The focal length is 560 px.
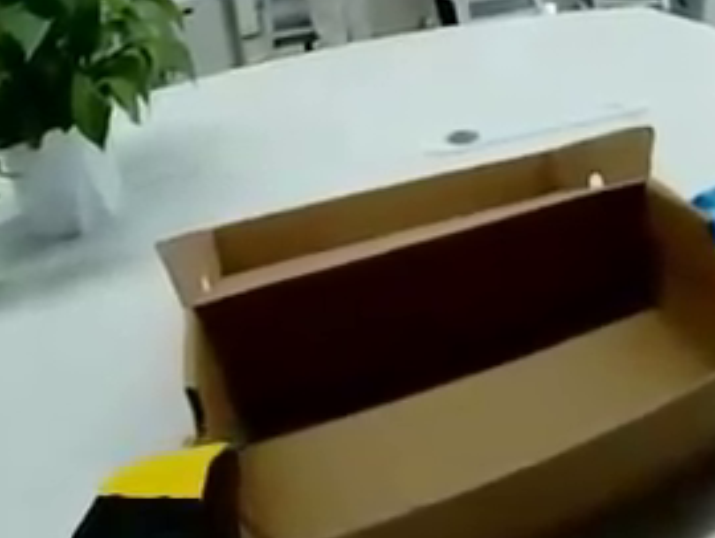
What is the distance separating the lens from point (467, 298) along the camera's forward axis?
0.327 m

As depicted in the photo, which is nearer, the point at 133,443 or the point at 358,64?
the point at 133,443

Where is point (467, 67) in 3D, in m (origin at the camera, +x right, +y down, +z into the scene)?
(0.167, -0.323, 0.845)

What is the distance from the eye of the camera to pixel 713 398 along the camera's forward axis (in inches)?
7.55

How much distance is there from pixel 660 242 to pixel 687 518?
0.175m

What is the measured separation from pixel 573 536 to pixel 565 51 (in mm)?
843

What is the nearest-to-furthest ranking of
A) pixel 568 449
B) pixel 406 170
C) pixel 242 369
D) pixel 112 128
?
pixel 568 449
pixel 242 369
pixel 406 170
pixel 112 128

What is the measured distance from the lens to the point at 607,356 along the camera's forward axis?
1.046ft

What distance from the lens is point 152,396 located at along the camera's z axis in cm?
38.0

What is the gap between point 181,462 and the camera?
111mm

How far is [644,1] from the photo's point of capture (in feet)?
8.995

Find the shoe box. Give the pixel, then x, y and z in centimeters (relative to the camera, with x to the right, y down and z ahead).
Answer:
(491, 369), at (8.0, 6.3, 33.5)

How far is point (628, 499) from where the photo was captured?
22.0 centimetres

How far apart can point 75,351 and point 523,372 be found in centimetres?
36.4

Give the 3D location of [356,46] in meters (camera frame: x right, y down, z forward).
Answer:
(-0.020, -0.445, 1.082)

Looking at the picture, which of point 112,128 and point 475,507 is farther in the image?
point 112,128

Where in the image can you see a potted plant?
(41, 96)

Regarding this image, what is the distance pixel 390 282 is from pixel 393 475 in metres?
0.107

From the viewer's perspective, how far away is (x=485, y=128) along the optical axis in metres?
0.632
